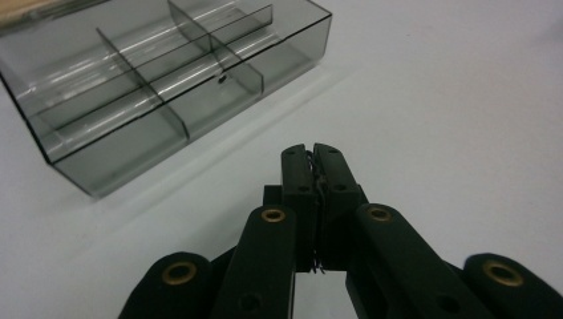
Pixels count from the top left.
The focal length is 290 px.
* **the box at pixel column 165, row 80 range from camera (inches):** 8
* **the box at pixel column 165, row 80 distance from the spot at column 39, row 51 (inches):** 3
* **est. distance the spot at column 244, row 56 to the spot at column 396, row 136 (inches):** 5
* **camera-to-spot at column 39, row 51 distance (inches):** 8
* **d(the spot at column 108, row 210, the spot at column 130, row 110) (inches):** 3
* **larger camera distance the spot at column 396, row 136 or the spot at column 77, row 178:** spot at column 396, row 136
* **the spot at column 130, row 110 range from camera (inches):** 8
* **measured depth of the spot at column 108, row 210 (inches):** 6
